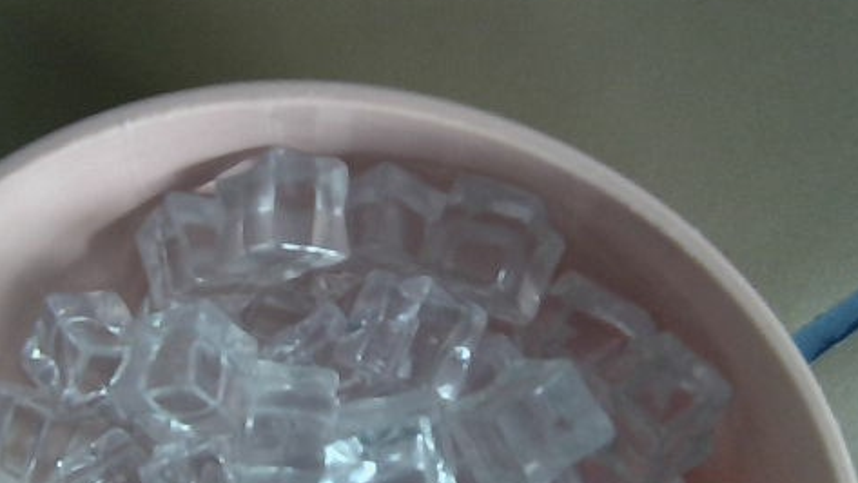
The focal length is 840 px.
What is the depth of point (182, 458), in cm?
18.4
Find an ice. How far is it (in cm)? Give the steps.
Pixel: (283, 202)
Opposite edges: (225, 216), (343, 216)
Apparent size = 343 - 225 = 118 px
Actual size ≈ 2.5 cm
Distance = focal length * actual size / apparent size = 840 * 2.5 / 118 = 17.8 cm
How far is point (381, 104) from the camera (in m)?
0.13
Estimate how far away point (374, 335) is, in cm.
18.2
